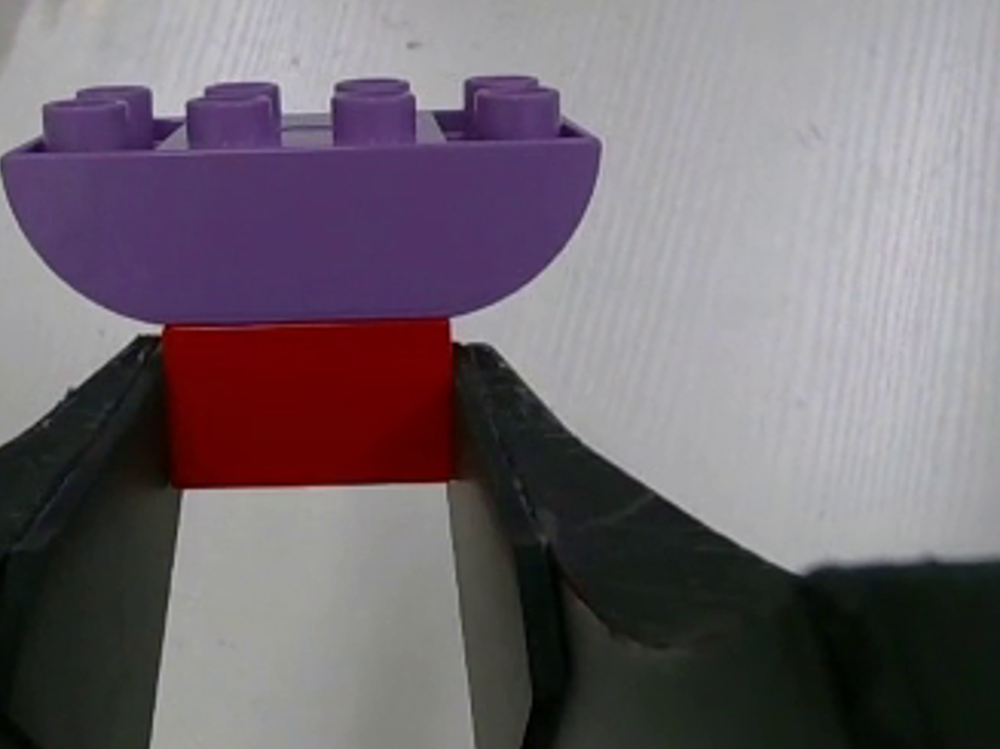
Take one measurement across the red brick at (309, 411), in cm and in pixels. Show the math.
True size ≈ 1.9 cm
Edges: (307, 325), (311, 484)
Size in pixels = √((311 − 307)² + (484 − 325)²) = 159 px
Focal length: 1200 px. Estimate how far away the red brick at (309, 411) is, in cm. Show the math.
Distance = focal length × true size / size in pixels = 1200 × 1.9 / 159 = 14.3 cm
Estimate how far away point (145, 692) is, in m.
0.121
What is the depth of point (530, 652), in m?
0.075
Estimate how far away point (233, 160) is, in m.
0.126
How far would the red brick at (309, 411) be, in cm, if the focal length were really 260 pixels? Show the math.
Distance = focal length × true size / size in pixels = 260 × 1.9 / 159 = 3.1 cm
